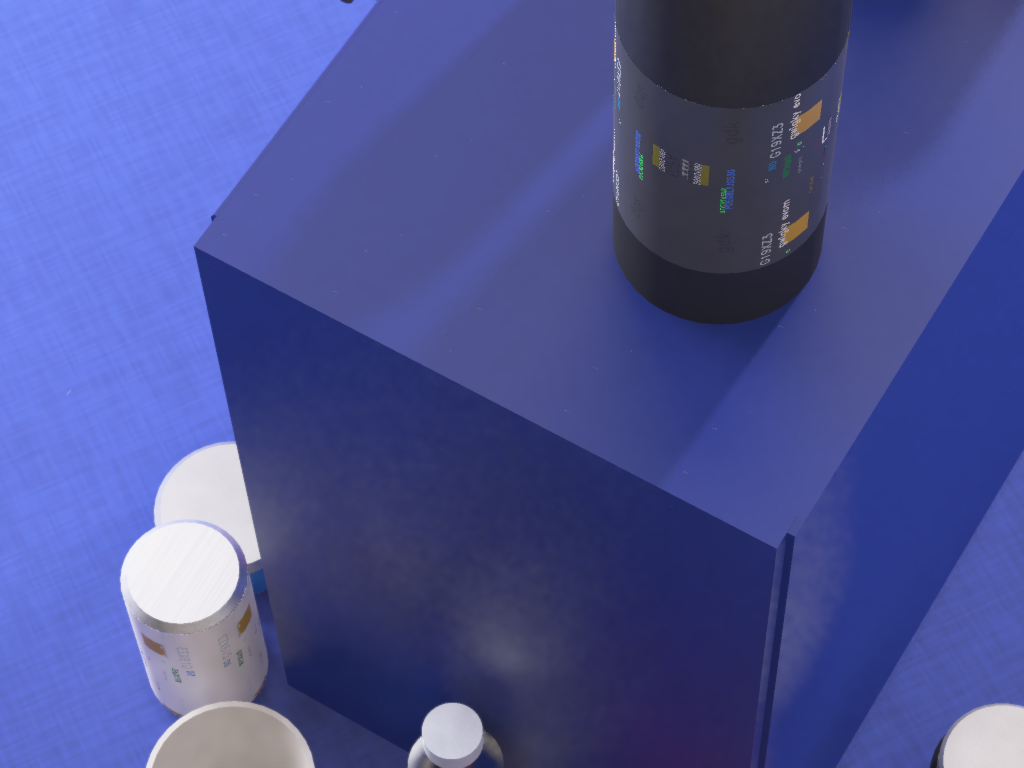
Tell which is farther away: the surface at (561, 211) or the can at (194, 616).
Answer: the can at (194, 616)
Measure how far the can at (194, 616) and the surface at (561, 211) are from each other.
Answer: 0.38 metres
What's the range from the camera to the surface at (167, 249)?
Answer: 1.80 metres
